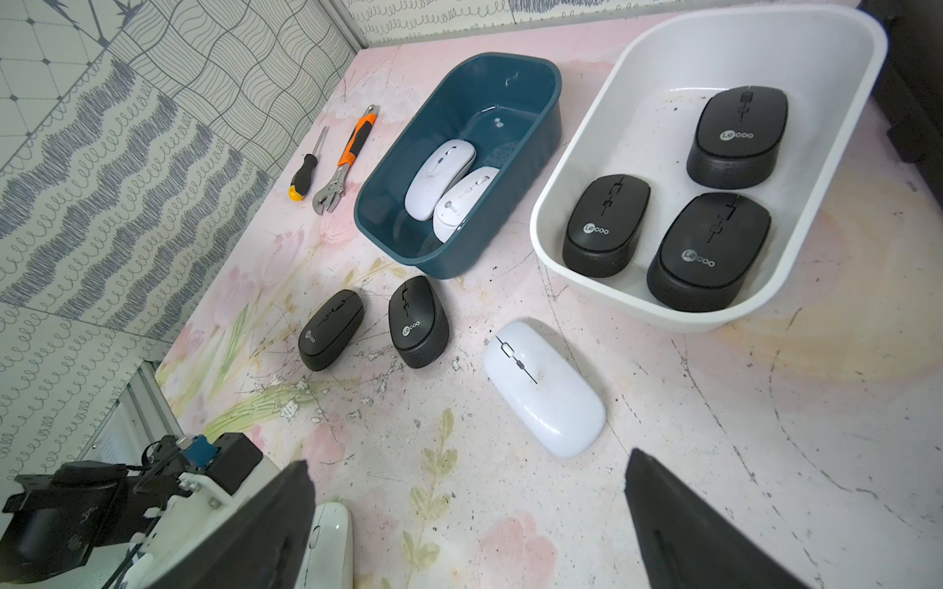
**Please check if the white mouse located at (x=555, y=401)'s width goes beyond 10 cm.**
no

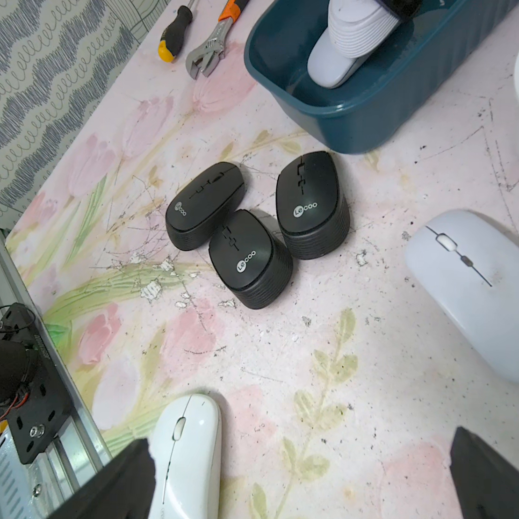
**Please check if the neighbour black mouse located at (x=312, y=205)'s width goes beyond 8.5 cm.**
no

